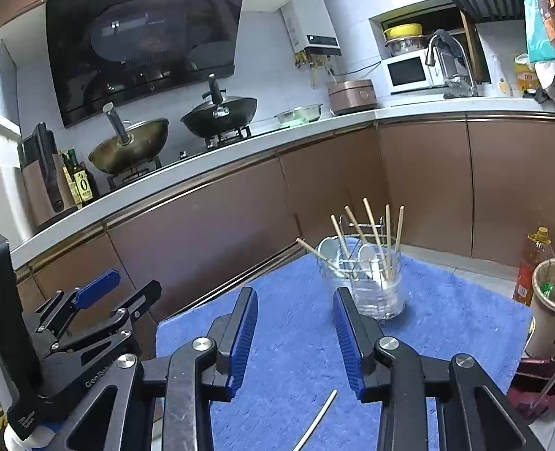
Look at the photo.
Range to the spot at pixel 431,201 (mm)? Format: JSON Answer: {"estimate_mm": 1038}
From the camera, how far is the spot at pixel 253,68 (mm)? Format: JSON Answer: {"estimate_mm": 1302}
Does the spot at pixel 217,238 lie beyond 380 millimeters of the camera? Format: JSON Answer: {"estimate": true}
